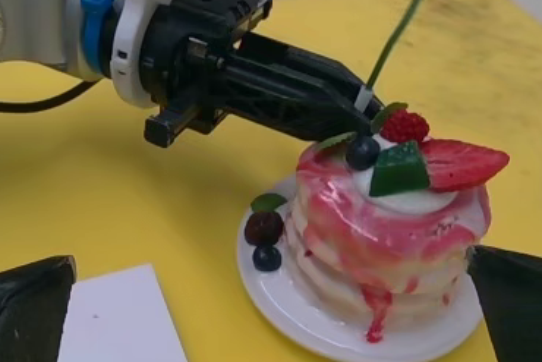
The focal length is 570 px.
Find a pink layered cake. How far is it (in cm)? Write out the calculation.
Location: (390, 205)
Opposite edges: (338, 316), (426, 121)
Size in pixels = sqrt((426 - 338)**2 + (316 - 121)**2) = 214 px
Real size ~ 9.0 cm
Depth = focal length * real size / size in pixels = 570 * 9.0 / 214 = 24.0 cm
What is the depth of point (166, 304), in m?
0.27
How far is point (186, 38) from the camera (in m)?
0.26
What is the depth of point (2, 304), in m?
0.07
